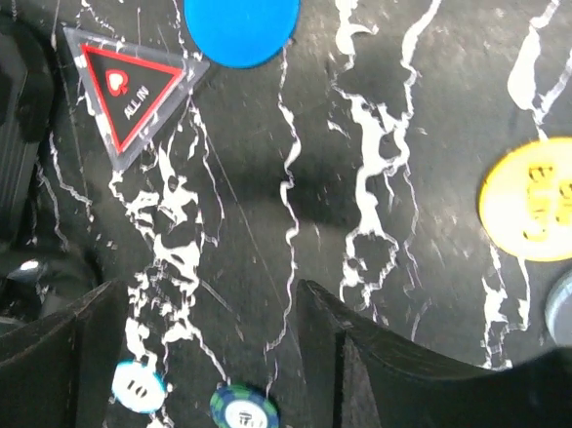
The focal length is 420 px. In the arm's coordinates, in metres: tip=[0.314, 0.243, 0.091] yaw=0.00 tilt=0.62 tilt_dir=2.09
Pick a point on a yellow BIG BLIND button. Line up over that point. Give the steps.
Yellow BIG BLIND button: at (553, 205)
Going straight down, the gripper lands at: (261, 226)
Offset right in the picture ≈ 0.121 m
Offset up in the picture ≈ 0.023 m
Picture right, in the arm's axes = (cos(yaw), sin(yaw)) = (cos(0.00), sin(0.00)) = (1.000, 0.000)
Picture up, in the arm's axes = (-sin(yaw), cos(yaw)) = (0.000, 1.000)
Move = offset right · picture right + offset up · picture up = 0.121 · (1.000, 0.000) + 0.023 · (0.000, 1.000) = (0.121, 0.023) m
Goal = tip + move = (0.314, 0.243) + (0.121, 0.023) = (0.435, 0.266) m
Length of the move = √(0.121² + 0.023²) = 0.123 m
Lined up to begin with (within 0.02 m)? 0.123 ≥ 0.02, so no
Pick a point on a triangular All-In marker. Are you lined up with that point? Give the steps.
Triangular All-In marker: at (140, 78)
Going straight down, the gripper lands at: (261, 226)
Offset right in the picture ≈ -0.057 m
Offset up in the picture ≈ 0.071 m
Picture right, in the arm's axes = (cos(yaw), sin(yaw)) = (cos(0.00), sin(0.00)) = (1.000, 0.000)
Picture up, in the arm's axes = (-sin(yaw), cos(yaw)) = (0.000, 1.000)
Move = offset right · picture right + offset up · picture up = -0.057 · (1.000, 0.000) + 0.071 · (0.000, 1.000) = (-0.057, 0.071) m
Goal = tip + move = (0.314, 0.243) + (-0.057, 0.071) = (0.257, 0.314) m
Length of the move = √((-0.057)² + 0.071²) = 0.091 m
Lined up (within 0.02 m)? 0.091 ≥ 0.02, so no
